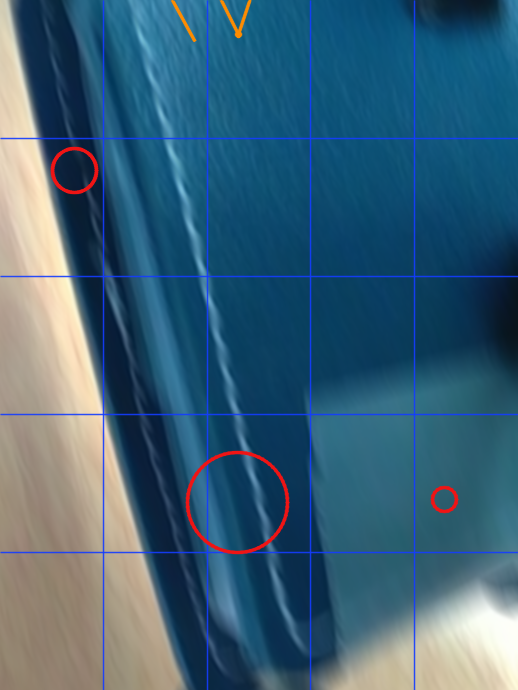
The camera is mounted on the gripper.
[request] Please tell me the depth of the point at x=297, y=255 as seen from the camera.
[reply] about 75 mm
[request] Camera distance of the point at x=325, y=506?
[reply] about 73 mm
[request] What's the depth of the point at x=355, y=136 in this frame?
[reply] about 81 mm
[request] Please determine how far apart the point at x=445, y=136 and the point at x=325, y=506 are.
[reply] about 39 mm
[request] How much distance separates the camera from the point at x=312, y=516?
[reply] about 72 mm
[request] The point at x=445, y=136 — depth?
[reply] about 86 mm
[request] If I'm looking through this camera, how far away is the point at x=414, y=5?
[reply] about 89 mm
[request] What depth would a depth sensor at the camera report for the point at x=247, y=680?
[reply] about 90 mm
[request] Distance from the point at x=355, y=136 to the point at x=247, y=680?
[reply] about 57 mm
